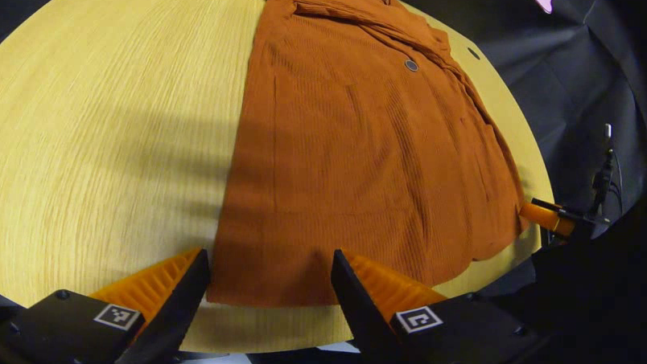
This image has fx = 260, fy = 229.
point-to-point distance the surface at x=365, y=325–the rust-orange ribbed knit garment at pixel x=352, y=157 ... 14.0 cm
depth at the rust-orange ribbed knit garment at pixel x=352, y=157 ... 20.1 cm
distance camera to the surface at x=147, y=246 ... 11.9 cm
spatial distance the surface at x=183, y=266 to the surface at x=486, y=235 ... 29.5 cm
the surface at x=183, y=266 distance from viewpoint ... 11.0 cm
